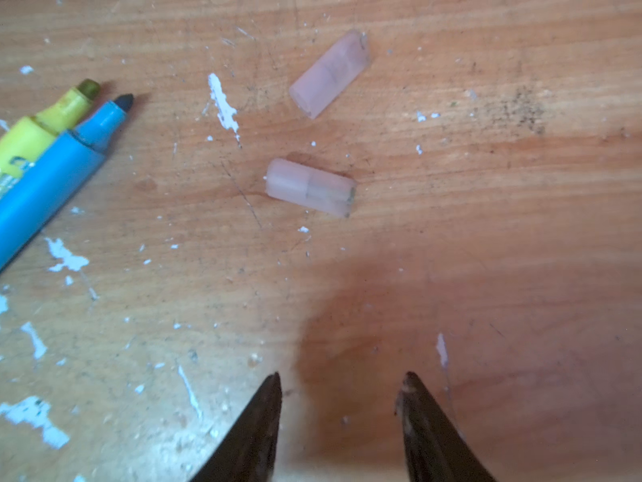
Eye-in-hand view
Align with the blue pen: left or right?
left
how much further forward from fingertips to the blue pen
Give it in cm. No need to be exact. Number only.
5
